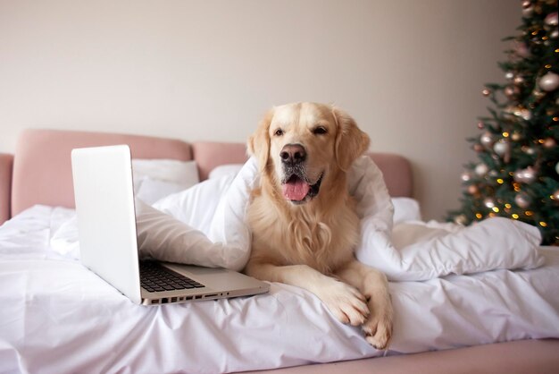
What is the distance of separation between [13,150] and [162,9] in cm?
136

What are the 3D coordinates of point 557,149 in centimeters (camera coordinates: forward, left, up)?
(256, -170, 23)

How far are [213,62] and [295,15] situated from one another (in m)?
0.75

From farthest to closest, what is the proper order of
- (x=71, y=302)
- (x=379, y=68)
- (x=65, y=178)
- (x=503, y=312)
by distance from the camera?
(x=379, y=68), (x=65, y=178), (x=503, y=312), (x=71, y=302)

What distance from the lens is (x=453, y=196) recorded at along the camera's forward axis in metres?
3.90

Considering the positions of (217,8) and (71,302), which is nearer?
(71,302)

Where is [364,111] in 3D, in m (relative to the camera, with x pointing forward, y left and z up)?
(3.51, -0.71, 0.63)

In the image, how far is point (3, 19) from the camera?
2.59 meters

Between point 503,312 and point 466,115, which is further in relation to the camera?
point 466,115

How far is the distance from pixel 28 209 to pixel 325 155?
1770mm

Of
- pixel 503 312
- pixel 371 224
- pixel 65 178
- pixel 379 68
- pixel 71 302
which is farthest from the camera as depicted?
pixel 379 68

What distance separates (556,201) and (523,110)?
0.69 m

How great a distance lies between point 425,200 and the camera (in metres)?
3.82

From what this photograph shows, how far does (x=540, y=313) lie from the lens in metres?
1.31

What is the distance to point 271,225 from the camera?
155cm

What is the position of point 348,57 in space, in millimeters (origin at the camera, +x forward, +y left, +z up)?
(3426, -564, 1052)

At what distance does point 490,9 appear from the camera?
153 inches

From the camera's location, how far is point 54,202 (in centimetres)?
256

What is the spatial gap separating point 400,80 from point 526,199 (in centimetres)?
149

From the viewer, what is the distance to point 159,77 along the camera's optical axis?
9.65ft

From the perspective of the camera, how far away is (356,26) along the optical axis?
135 inches

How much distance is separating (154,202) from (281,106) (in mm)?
1064

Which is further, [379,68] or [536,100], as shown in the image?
[379,68]
